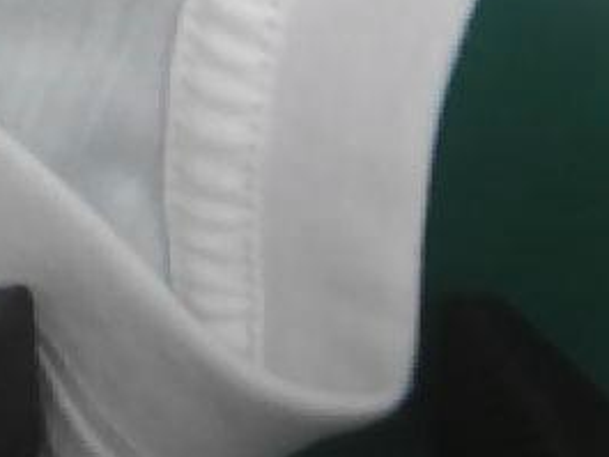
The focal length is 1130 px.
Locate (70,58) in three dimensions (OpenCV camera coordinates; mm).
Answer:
(-23, -17, 110)

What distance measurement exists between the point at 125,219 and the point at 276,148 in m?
0.02

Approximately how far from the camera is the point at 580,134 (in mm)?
113

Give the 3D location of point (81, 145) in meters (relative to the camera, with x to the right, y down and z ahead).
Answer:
(-0.023, -0.008, 0.115)

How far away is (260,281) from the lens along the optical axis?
0.12 metres

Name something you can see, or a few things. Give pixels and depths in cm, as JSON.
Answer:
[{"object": "ribbed collar", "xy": [265, 37], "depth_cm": 10.7}]

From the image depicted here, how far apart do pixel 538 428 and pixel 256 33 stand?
4.3 cm

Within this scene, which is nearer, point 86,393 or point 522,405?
point 522,405

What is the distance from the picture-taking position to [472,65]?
4.37 inches

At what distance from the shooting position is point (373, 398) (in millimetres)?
122

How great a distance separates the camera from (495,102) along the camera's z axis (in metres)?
0.11

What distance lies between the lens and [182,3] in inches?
4.20

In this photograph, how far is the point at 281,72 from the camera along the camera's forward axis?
0.11 m

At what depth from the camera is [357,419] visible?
122 millimetres
